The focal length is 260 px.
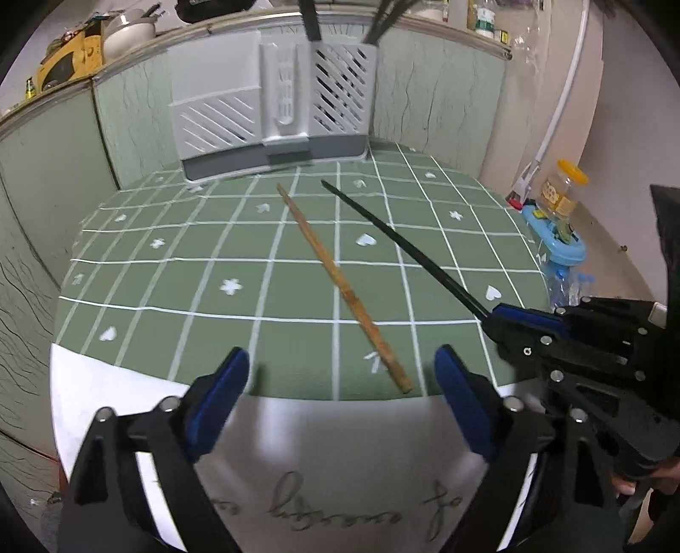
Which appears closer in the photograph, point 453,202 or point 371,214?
point 371,214

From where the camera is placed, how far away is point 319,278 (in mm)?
179

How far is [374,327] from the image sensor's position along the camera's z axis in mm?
153

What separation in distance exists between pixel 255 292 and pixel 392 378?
0.104m

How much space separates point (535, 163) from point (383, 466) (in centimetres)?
86.2

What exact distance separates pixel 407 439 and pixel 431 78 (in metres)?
0.826

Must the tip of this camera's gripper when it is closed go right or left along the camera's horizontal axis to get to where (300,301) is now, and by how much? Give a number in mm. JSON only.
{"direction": "left", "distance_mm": 25}

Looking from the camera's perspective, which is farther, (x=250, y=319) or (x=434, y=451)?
(x=250, y=319)

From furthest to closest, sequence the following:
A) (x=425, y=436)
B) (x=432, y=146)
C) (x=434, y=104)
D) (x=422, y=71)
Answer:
(x=432, y=146) → (x=434, y=104) → (x=422, y=71) → (x=425, y=436)

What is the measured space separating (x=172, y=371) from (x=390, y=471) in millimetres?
133

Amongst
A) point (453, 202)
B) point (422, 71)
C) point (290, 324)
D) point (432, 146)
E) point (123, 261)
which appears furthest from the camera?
point (432, 146)

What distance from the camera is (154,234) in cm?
21.0

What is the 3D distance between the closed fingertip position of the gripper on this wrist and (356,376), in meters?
0.019

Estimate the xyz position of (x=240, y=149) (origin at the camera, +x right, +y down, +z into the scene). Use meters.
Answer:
(-0.116, -0.155, 0.259)

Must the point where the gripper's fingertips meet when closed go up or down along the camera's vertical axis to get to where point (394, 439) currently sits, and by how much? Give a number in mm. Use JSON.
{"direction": "down", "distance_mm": 44}

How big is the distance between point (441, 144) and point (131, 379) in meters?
0.911

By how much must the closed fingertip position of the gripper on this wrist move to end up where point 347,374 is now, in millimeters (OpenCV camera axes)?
(4, 15, 5)

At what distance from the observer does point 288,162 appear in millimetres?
293

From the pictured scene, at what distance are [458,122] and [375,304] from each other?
79.8 centimetres

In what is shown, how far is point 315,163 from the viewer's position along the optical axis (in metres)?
0.306

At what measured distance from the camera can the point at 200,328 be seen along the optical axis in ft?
0.488

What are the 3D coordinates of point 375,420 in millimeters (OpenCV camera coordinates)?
(18, 70, 119)

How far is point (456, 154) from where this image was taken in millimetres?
743

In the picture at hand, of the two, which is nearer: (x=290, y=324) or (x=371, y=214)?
(x=290, y=324)

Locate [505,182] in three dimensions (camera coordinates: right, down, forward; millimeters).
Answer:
(550, -334, 692)

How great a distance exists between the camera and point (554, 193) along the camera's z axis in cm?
57.4

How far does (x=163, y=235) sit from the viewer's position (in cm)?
20.8
